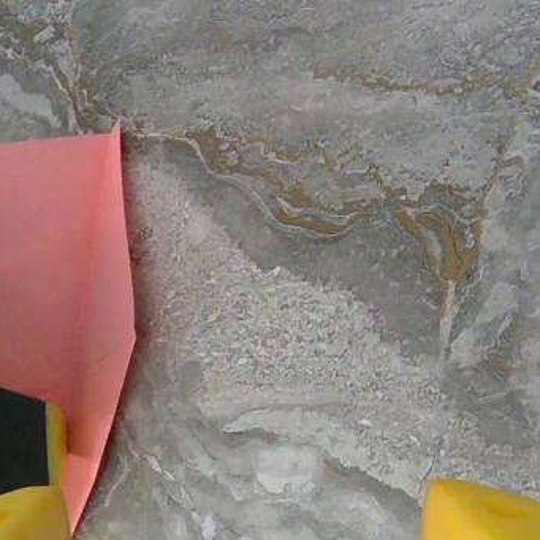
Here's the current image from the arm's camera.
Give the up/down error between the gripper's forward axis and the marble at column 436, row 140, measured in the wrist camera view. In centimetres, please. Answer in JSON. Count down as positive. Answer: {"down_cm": -3.1}
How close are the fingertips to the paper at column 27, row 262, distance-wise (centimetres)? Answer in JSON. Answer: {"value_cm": 19.9}
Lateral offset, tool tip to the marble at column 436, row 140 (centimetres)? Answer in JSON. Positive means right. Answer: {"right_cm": 5.8}
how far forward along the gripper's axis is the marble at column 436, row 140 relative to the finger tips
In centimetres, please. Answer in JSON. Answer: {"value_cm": 11.6}
